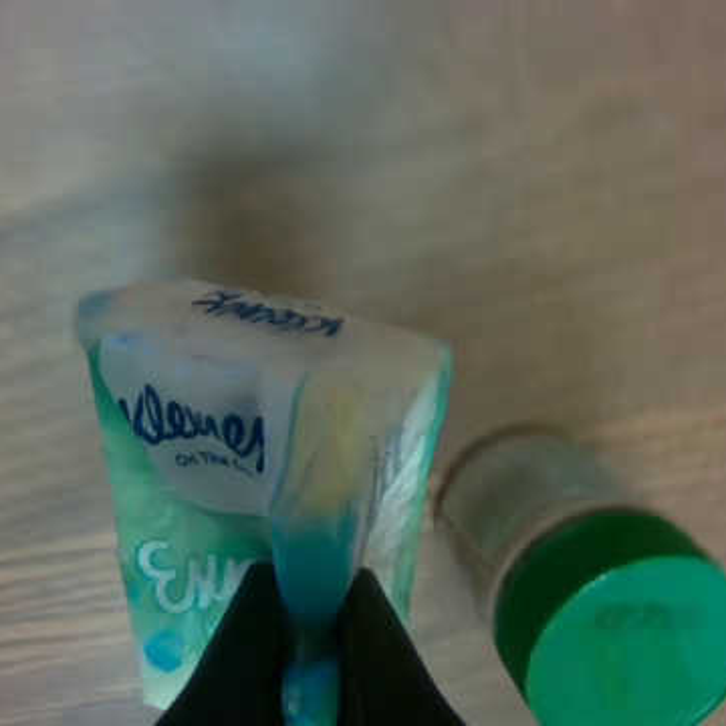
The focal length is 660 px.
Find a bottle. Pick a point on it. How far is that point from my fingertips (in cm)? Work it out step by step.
Where the fingertips would meet: pixel (330, 600), depth: about 9.5 cm
Bottle: pixel (616, 616), depth: about 16.8 cm
Ahead = object depth - fingertip depth = 16.8 - 9.5 = 7.3 cm
Right of the fingertips: about 7.4 cm
Down from the fingertips: about 3.1 cm
Distance = sqrt(ahead^2 + right^2 + down^2) = sqrt(7.3^2 + 7.4^2 + 3.1^2) = 10.8 cm
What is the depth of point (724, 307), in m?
0.236
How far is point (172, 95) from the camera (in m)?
0.191
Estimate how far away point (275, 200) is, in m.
0.204
